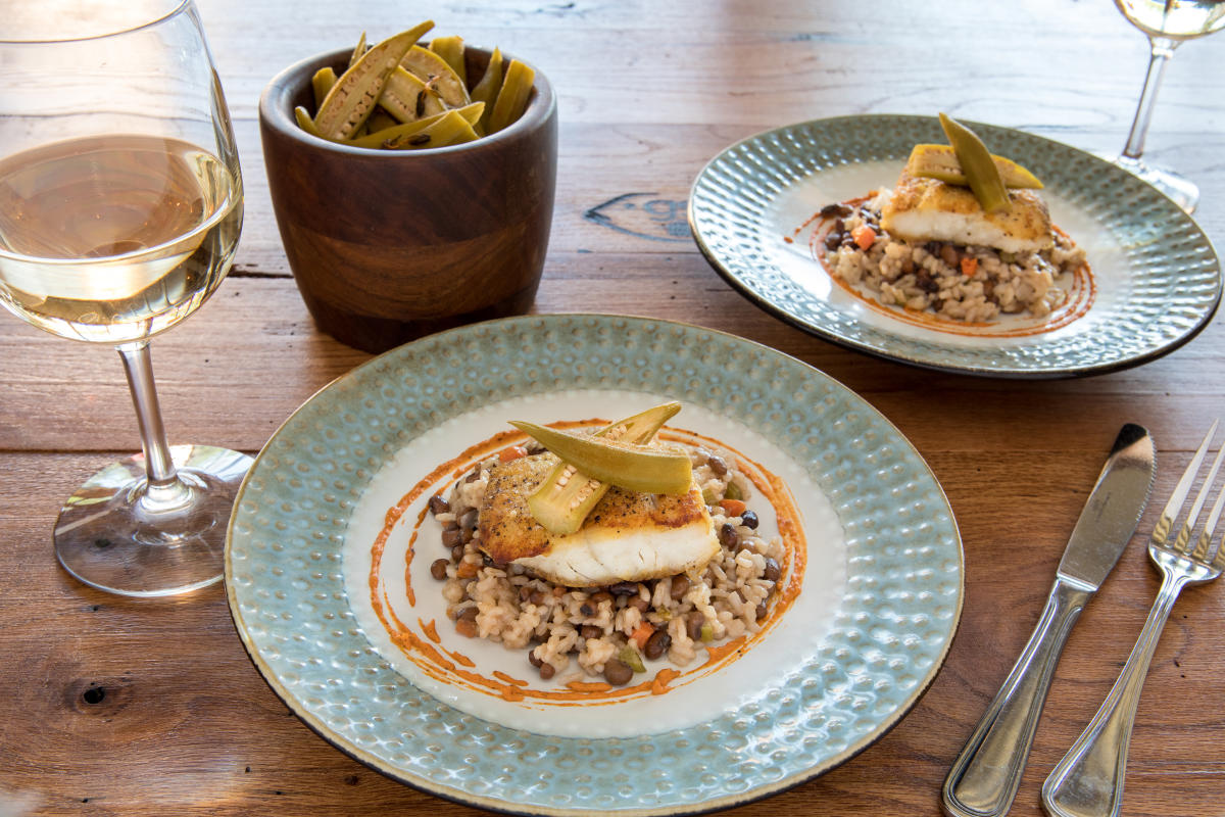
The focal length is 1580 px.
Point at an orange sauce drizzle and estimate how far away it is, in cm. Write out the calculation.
Pixel: (571, 691)
Edge pixels: (376, 610), (806, 559)
Apparent span = √((806 − 376)² + (610 − 559)²) = 433 px
Real span ≈ 15.5 cm
Depth = focal length × real span ÷ apparent span = 1580 × 15.5 ÷ 433 = 56.6 cm
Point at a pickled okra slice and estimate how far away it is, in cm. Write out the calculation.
Pixel: (618, 461)
Edge pixels: (510, 424), (692, 481)
Apparent span = √((692 − 510)² + (481 − 424)²) = 191 px
Real span ≈ 7.0 cm
Depth = focal length × real span ÷ apparent span = 1580 × 7.0 ÷ 191 = 57.9 cm
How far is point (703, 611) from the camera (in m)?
0.576
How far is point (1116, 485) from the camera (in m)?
0.667
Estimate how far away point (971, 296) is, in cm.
76.1
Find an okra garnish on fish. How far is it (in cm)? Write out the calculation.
Pixel: (583, 487)
Edge pixels: (539, 522), (674, 400)
Apparent span = √((674 − 539)² + (522 − 400)²) = 182 px
Real span ≈ 6.6 cm
Depth = focal length × real span ÷ apparent span = 1580 × 6.6 ÷ 182 = 57.3 cm
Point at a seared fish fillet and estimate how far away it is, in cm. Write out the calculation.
Pixel: (600, 536)
Edge pixels: (480, 517), (718, 546)
Apparent span = √((718 − 480)² + (546 − 517)²) = 240 px
Real span ≈ 8.8 cm
Depth = focal length × real span ÷ apparent span = 1580 × 8.8 ÷ 240 = 57.9 cm
